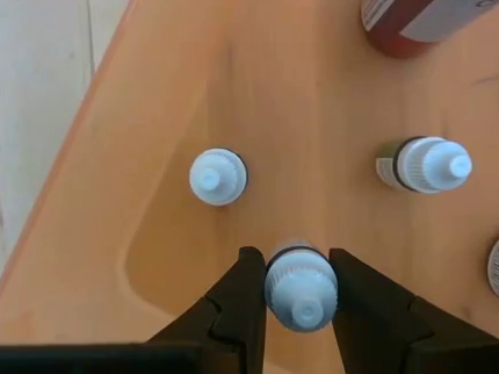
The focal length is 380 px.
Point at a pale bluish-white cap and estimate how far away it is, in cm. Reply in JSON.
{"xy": [218, 173], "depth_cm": 10.8}
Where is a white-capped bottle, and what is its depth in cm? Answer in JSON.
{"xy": [422, 164], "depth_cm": 11.4}
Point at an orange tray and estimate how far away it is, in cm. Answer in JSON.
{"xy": [241, 69], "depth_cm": 14.9}
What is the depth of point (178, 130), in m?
0.151
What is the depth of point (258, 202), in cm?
15.3
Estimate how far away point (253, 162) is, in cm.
15.2
